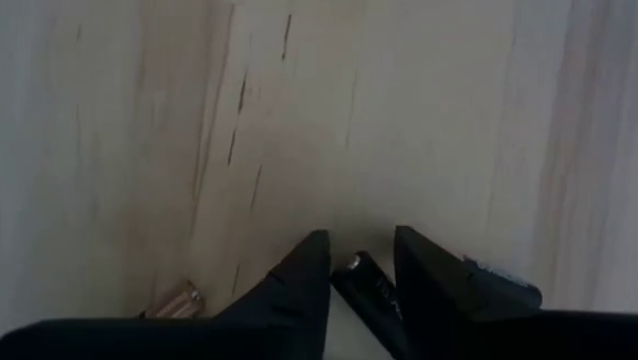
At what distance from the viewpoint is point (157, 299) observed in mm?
100

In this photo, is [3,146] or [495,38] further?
[495,38]

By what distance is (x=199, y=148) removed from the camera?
101 millimetres

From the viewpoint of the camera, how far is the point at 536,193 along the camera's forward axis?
0.120m

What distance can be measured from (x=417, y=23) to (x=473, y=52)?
0.068ft

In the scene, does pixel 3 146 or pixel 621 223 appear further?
pixel 621 223

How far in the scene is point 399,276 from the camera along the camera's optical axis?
9.3cm

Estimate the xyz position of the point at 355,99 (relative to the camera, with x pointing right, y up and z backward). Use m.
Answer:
(0.011, 0.024, -0.109)

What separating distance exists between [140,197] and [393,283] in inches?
3.08

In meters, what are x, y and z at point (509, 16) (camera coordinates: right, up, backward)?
(0.062, 0.053, -0.116)

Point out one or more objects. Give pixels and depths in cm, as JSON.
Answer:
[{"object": "dark battery", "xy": [370, 294], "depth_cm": 10.0}]

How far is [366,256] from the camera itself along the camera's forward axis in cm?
10.7

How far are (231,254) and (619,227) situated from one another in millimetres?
134

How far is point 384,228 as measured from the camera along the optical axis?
4.39 inches

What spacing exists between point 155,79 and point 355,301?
0.082 meters

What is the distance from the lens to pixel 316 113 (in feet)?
0.350

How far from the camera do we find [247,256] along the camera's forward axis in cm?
10.5
